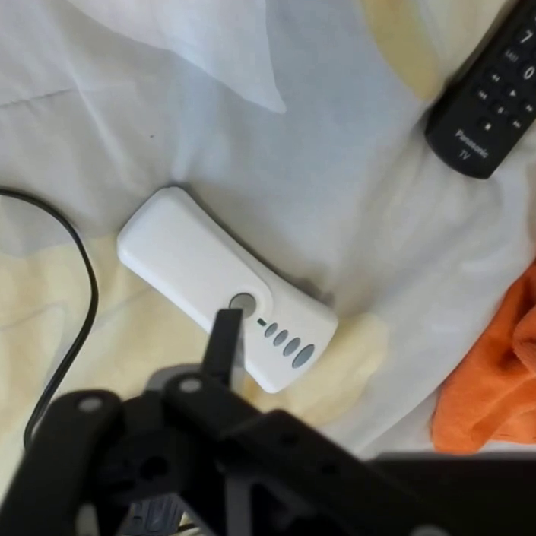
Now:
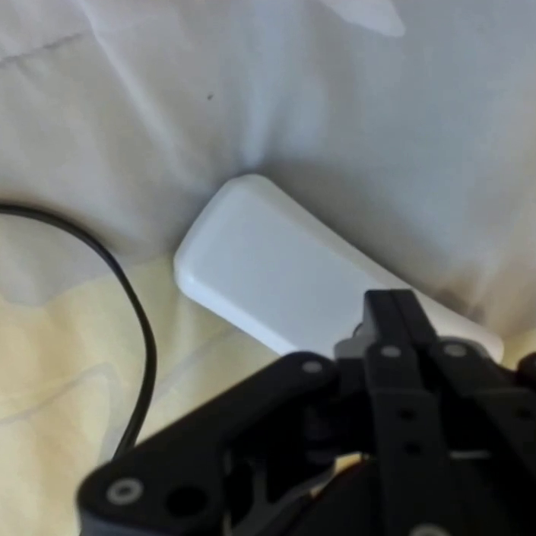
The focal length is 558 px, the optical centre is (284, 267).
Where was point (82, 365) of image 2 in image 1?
[47, 300]
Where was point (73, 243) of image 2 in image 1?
[50, 220]
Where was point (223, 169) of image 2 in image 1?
[157, 182]
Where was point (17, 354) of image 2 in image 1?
[3, 288]
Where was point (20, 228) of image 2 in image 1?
[16, 206]
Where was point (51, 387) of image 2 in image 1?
[24, 312]
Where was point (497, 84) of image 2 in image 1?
[346, 150]
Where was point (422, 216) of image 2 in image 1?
[290, 229]
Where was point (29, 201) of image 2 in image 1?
[23, 190]
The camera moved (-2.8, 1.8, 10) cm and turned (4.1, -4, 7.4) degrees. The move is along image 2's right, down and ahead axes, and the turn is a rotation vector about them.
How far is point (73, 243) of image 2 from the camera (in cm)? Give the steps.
Same point in image 1: (50, 220)
Lens distortion: small
Corrected for the turn = (50, 220) rotated by (-4.1, 4, -7.4) degrees = (93, 288)
Disparity in y = 288 - 243 = 45 px
Pixels from centre = 288 - 267 = 21 px
Depth = (focal length · move down - pixels from centre · move ahead) / disparity = (558 · 1.8 - 21 · 10) / 45 = (1004.4 - 210) / 45 = 794.4 / 45 = 17.7 cm
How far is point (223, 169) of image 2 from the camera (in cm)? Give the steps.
Same point in image 1: (157, 182)
Lens distortion: small
Corrected for the turn = (157, 182) rotated by (-4.1, 4, -7.4) degrees = (191, 237)
Disparity in y = 237 - 169 = 68 px
Pixels from centre = 237 - 267 = -30 px
Depth = (focal length · move down - pixels from centre · move ahead) / disparity = (558 · 1.8 - (-30) · 10) / 68 = (1004.4 - (-300)) / 68 = 1304.4 / 68 = 19.2 cm
